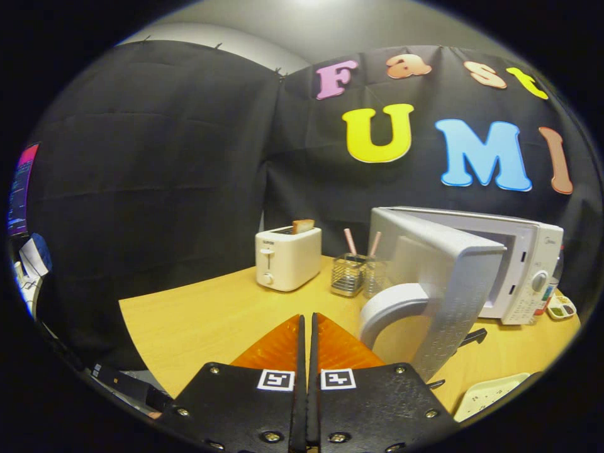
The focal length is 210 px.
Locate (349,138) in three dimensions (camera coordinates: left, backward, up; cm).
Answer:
(-19.3, -77.3, 42.2)

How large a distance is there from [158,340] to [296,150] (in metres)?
0.98

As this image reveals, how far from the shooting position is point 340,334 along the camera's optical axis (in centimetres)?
10.8

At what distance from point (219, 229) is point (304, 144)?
0.60m

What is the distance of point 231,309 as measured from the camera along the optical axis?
41.1 centimetres

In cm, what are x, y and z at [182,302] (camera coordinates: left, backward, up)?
(29.5, -41.2, -21.0)

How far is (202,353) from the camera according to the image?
0.25 m

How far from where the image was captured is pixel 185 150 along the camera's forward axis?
2.383 feet

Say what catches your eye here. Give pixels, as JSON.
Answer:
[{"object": "door", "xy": [443, 284]}]

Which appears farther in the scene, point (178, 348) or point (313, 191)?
point (313, 191)

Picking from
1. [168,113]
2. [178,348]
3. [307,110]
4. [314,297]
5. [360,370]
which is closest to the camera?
[360,370]

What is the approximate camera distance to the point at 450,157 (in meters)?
0.53

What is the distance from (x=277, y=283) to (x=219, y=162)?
0.68 m

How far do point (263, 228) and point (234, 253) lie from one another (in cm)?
21.7

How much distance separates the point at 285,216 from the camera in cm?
98.1

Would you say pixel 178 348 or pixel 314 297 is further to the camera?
pixel 314 297

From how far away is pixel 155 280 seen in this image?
0.68 meters

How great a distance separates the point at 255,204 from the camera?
3.295ft
